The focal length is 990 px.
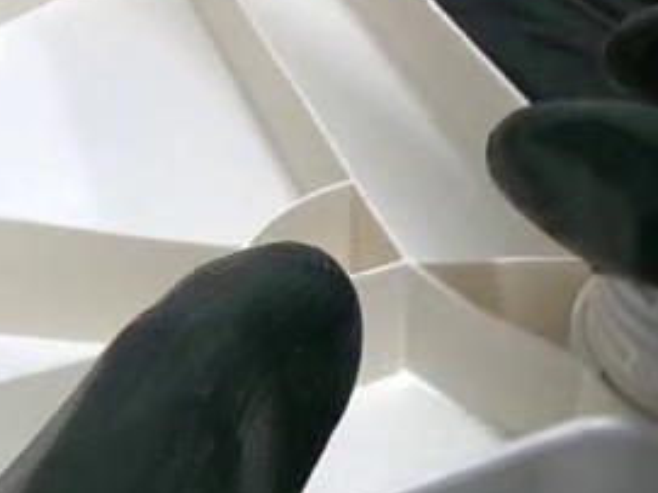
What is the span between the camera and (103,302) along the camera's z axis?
0.21 meters

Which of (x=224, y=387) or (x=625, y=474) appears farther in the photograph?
(x=625, y=474)

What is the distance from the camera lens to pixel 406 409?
200 millimetres

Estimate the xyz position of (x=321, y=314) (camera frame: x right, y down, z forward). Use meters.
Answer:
(0.000, 0.006, 0.093)

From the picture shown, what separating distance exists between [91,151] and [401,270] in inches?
4.84

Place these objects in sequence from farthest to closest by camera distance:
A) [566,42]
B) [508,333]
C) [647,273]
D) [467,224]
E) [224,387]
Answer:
[566,42], [467,224], [508,333], [647,273], [224,387]

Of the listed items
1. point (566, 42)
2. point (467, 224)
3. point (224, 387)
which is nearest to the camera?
point (224, 387)

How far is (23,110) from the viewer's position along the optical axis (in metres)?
0.30

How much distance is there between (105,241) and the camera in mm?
208

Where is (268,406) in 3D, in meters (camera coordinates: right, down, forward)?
(-0.004, 0.013, 0.079)

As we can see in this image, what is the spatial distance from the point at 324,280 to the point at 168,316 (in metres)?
0.02

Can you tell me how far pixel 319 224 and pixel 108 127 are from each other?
98 mm

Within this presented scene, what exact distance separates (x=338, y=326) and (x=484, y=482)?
0.249 feet

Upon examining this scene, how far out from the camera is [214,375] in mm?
75

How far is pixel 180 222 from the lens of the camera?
0.26 meters

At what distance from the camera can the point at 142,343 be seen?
0.255 ft

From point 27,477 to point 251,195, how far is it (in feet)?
0.66

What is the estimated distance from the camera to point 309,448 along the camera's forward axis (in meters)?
0.09

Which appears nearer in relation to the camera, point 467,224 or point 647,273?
point 647,273

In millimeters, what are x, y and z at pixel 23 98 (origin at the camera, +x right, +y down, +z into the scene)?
(-87, -43, 305)

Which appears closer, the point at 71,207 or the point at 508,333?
the point at 508,333

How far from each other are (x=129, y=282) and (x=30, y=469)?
0.14 metres

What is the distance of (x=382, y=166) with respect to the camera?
26.1cm
